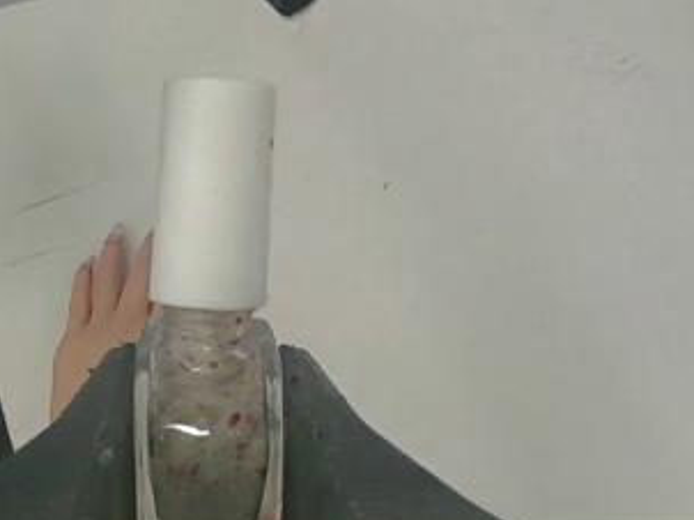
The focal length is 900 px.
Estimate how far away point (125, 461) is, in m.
0.11
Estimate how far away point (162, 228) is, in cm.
12.5
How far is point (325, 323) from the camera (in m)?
0.53
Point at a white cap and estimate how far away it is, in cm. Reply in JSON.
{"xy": [210, 245], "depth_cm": 12.1}
